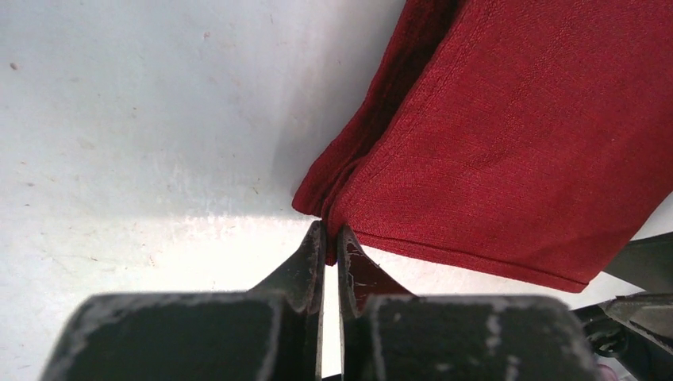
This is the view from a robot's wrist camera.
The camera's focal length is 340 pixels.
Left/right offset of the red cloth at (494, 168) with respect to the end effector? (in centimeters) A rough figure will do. 8 cm to the right
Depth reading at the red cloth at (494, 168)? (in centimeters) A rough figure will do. Roughly 17 cm
